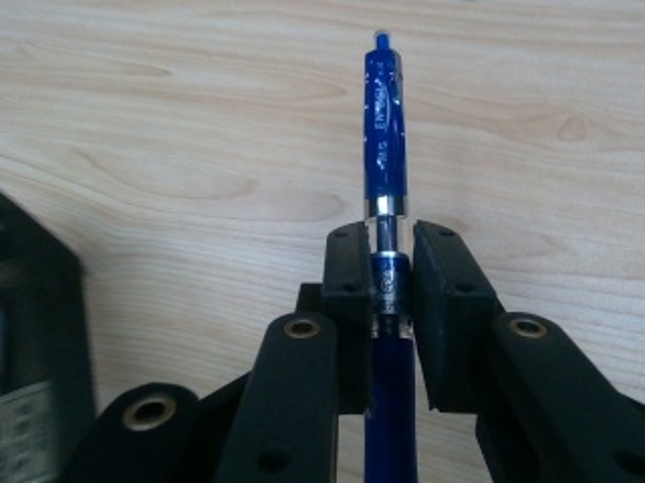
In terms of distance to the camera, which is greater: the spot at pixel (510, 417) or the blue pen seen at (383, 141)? The blue pen seen at (383, 141)
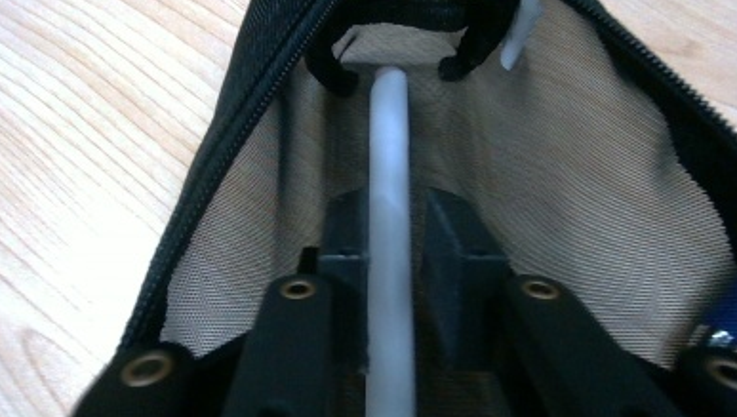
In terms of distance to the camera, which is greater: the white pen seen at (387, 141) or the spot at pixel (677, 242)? The spot at pixel (677, 242)
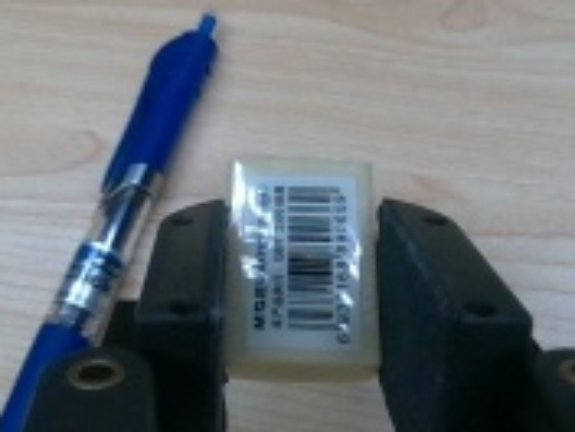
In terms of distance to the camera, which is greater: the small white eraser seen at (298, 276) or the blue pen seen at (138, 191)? The blue pen
